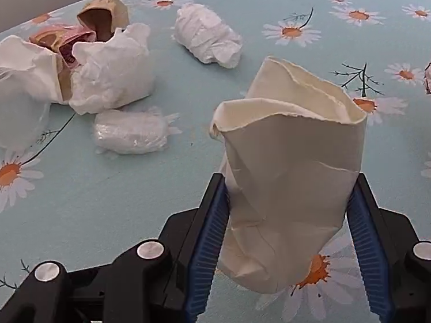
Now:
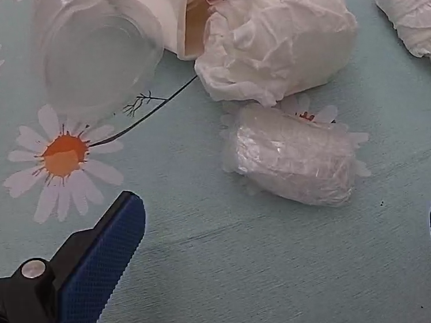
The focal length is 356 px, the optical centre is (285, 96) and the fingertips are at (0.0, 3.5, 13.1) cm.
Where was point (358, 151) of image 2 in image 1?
[172, 122]
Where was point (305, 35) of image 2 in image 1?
[115, 61]
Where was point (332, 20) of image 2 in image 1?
[131, 51]
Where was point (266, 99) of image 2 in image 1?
[105, 103]
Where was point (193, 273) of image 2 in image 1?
[89, 207]
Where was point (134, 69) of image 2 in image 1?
[38, 116]
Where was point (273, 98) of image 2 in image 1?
[108, 100]
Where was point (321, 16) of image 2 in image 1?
[122, 50]
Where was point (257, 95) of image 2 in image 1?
[100, 101]
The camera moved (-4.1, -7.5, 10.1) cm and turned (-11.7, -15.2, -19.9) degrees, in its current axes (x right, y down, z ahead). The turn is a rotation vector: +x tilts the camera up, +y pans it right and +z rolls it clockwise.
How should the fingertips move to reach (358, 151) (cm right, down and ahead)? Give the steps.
Same point in image 1: (172, 122)
Lens distortion: small
With the camera's turn undone = (172, 122) rotated by (11.7, 15.2, 19.9) degrees = (278, 28)
Parallax in y = 28 - 151 = -123 px
Pixels from centre = 28 - 96 = -68 px
Depth = (focal length * move down - pixels from centre * move ahead) / parallax = (356 * (-7.5) - (-68) * 10.1) / (-123) = (-2670 - (-686.8)) / (-123) = -1983.2 / (-123) = 16.1 cm
Right of the camera = (x - centre x) * depth / focal length = (358 - 285) * 16.1 / 356 = 3.3 cm
Down from the camera = (y - centre y) * depth / focal length = (151 - 96) * 16.1 / 356 = 2.5 cm
From the fingertips = (right, down, depth) - fingertips = (3.3, 2.5, 16.1) - (0.0, 3.5, 13.1) = (3.3, -1.0, 3.0) cm
Between the fingers? no
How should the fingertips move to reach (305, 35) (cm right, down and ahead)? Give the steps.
Same point in image 1: (115, 61)
Lens distortion: too large to triangulate
Estimated depth ~ 13.2 cm
Right of the camera = (x - centre x) * depth / focal length = (305 - 285) * 13.2 / 356 = 0.7 cm
Down from the camera = (y - centre y) * depth / focal length = (35 - 96) * 13.2 / 356 = -2.3 cm
From the fingertips = (right, down, depth) - fingertips = (0.7, -2.3, 13.2) - (0.0, 3.5, 13.1) = (0.7, -5.8, 0.1) cm
Between the fingers? no
